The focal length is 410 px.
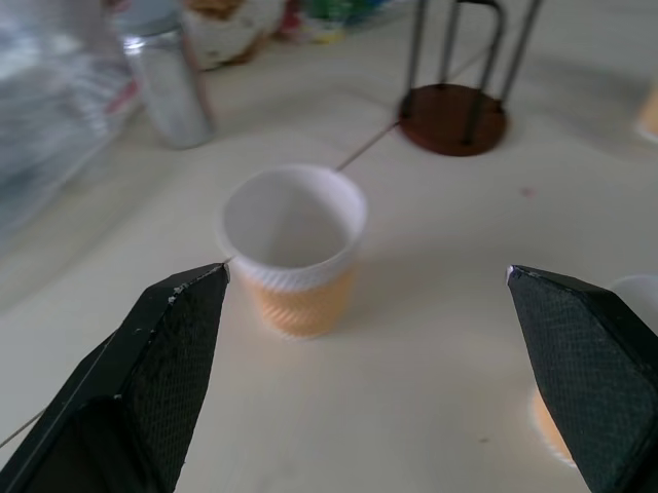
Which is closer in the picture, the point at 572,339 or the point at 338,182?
the point at 572,339

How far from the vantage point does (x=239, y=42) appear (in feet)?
1.375

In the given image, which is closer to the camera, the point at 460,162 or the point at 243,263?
the point at 243,263

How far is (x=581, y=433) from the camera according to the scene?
0.073 meters

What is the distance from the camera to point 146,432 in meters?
0.062

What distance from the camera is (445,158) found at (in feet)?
1.122

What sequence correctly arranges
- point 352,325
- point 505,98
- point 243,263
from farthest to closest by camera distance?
point 505,98, point 352,325, point 243,263

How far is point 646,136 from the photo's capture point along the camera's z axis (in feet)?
1.156

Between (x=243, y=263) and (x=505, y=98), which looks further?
(x=505, y=98)

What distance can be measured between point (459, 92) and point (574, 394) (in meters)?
0.372

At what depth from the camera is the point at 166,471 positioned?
6.7cm

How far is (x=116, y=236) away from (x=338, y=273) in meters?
0.188

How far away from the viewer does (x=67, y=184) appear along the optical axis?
1.080 feet

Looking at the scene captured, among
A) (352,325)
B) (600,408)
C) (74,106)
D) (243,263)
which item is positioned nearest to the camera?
(600,408)

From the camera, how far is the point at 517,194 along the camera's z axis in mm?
313

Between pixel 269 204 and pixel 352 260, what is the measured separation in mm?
57

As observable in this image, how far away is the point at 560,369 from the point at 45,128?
1.149ft

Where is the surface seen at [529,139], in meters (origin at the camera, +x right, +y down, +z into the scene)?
(0.177, -0.096, 0.354)

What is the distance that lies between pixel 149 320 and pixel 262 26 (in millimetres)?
433

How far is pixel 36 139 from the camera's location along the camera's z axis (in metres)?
0.290

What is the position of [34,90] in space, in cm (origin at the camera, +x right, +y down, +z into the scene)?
(-21.6, -11.6, 29.5)

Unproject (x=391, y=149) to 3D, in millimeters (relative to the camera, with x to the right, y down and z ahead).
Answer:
(54, -85, 352)

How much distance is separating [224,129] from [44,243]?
173 mm
